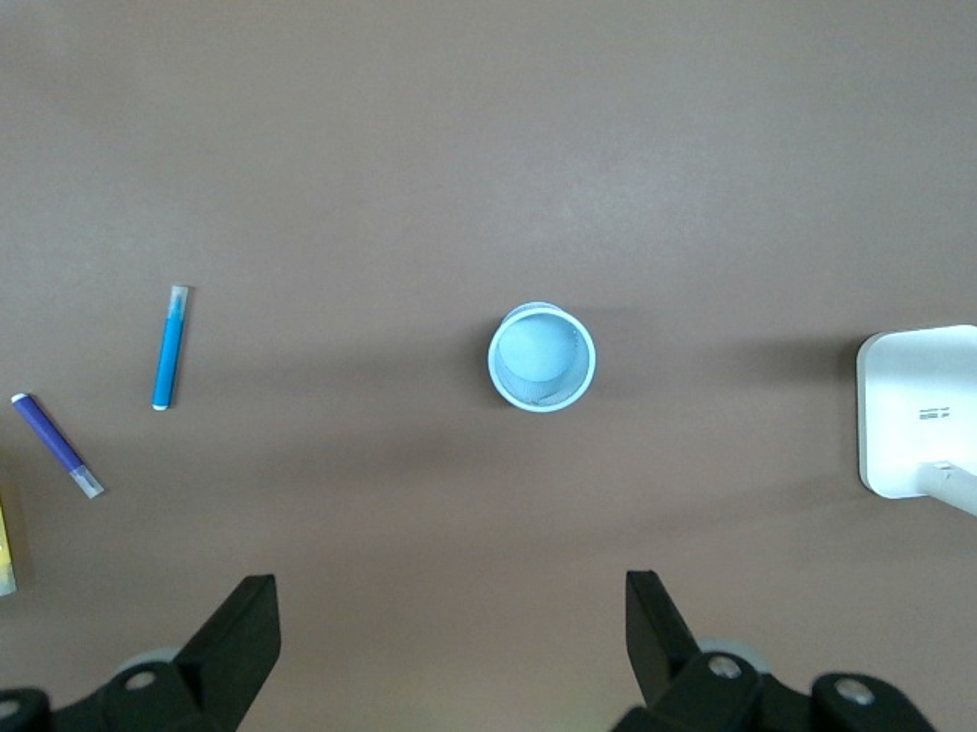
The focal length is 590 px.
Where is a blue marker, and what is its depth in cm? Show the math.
Pixel: (25, 404)
Edges: (17, 395), (98, 494)
Size in pixels = √((98 - 17)² + (494 - 395)²) = 128 px
Real size ≈ 13.3 cm
Distance = focal length × real size / size in pixels = 590 × 13.3 / 128 = 61.3 cm
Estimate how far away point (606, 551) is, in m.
0.627
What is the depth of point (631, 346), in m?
0.590
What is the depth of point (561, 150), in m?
0.561
